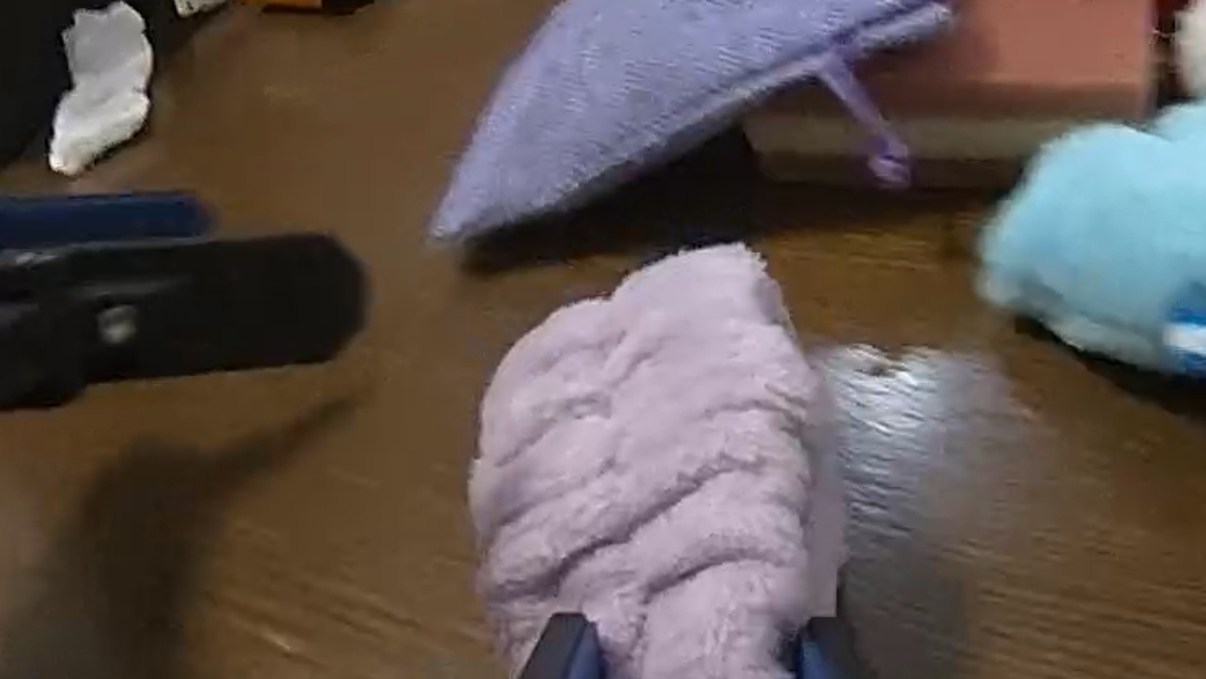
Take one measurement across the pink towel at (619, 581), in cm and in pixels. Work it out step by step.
Actual size ≈ 4.8 cm
Endpoints: (494, 628), (842, 499)
Size in the image = √((842 − 494)² + (628 − 499)²) = 371 px
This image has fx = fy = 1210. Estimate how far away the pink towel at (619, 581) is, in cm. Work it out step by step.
Distance from the camera = focal length × actual size / size in the image = 1210 × 4.8 / 371 = 15.7 cm
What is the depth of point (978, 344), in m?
0.246
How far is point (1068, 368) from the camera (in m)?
0.235
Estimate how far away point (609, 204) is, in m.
0.315
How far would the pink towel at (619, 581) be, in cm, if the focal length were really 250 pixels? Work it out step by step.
Distance from the camera = focal length × actual size / size in the image = 250 × 4.8 / 371 = 3.2 cm
